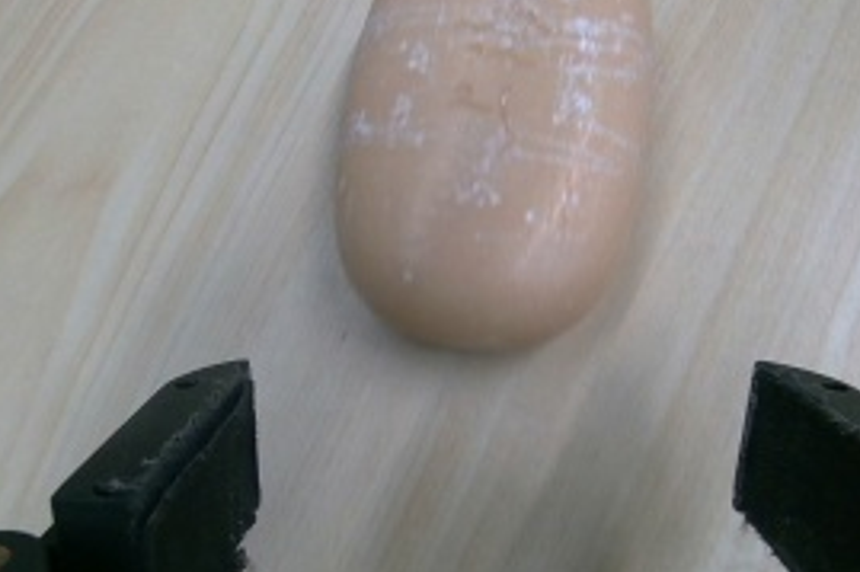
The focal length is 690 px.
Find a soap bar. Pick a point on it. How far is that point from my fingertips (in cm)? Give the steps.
Where the fingertips would meet: at (501, 401), depth ≈ 11.2 cm
Soap bar: at (497, 110), depth ≈ 12.1 cm
Ahead = object depth − fingertip depth = 12.1 − 11.2 = 0.9 cm
Right of the fingertips ≈ 0.0 cm
Down from the fingertips ≈ -5.1 cm
Distance = √(ahead² + right² + down²) = √(0.9² + 0.0² + (-5.1)²) = 5.2 cm
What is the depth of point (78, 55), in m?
0.163
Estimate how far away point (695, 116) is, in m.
0.147
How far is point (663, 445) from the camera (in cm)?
13.6
